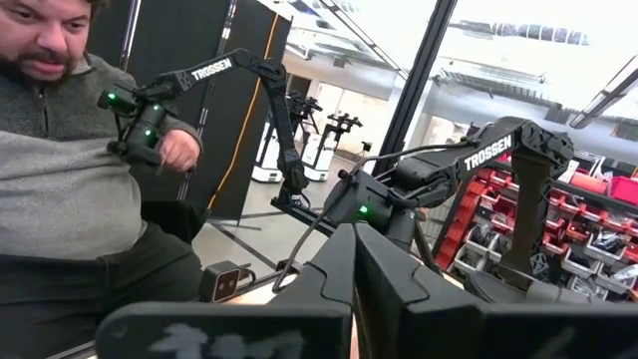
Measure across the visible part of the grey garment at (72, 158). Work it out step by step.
Real size: about 33.3 cm
Endpoints: (72, 76), (72, 258)
Size in pixels = 258 - 76 = 182 px
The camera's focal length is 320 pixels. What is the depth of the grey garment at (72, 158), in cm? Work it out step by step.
Distance from the camera = focal length * real size / size in pixels = 320 * 33.3 / 182 = 58.5 cm
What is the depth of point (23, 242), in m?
0.553
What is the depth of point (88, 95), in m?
0.591
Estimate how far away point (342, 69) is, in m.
4.356
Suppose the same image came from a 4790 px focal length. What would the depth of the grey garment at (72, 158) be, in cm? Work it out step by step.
Distance from the camera = focal length * real size / size in pixels = 4790 * 33.3 / 182 = 876.4 cm
